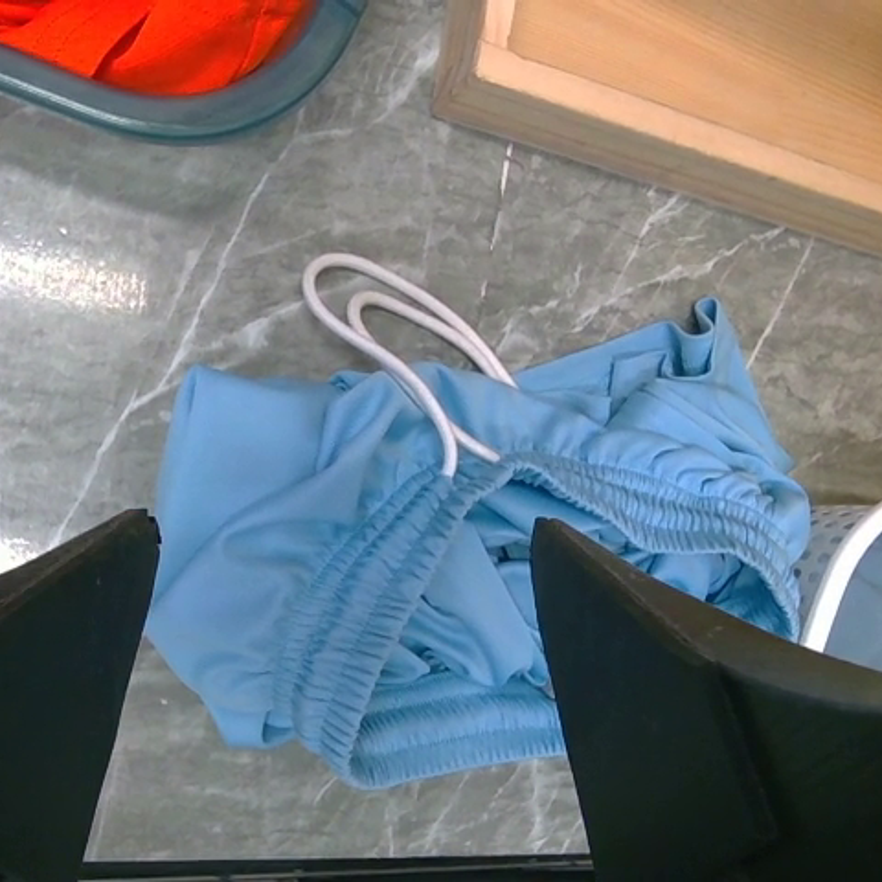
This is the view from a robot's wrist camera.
The orange garment at x=157, y=46 should sit in the middle of the final image. Adding canvas is not allowed, only trimming: which side, left or right?
[A] right
[B] left
[A] right
Does a leftward nudge carry the orange garment at x=157, y=46 away from the centre or toward the centre of the image?
[A] away from the centre
[B] toward the centre
[A] away from the centre
